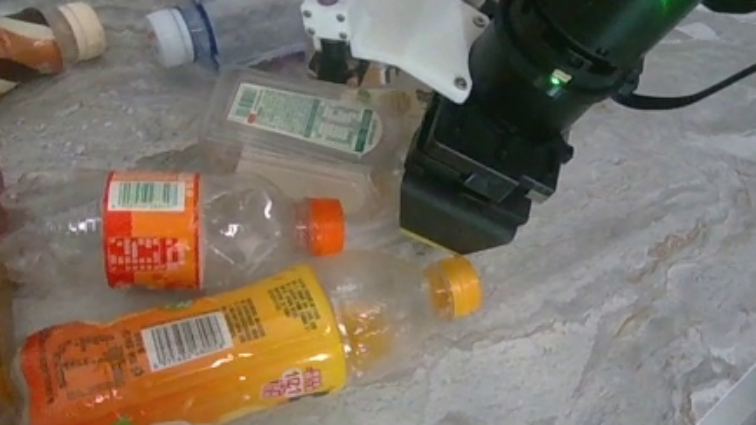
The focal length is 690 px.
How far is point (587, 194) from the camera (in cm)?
43.7
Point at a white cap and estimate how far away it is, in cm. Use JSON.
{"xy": [173, 37], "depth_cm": 38.5}
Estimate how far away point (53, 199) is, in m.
0.366
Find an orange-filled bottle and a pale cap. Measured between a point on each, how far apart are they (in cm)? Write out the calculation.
Orange-filled bottle: pixel (189, 356), depth ≈ 27.7 cm
Pale cap: pixel (84, 30), depth ≈ 39.3 cm
Gap in the image plane ≈ 19.7 cm
Depth gap = 39.3 − 27.7 = 11.6 cm
Total distance = √(gap in the image plane² + depth gap²) = √(19.7² + 11.6²) = 22.9 cm
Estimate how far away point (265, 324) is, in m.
0.290
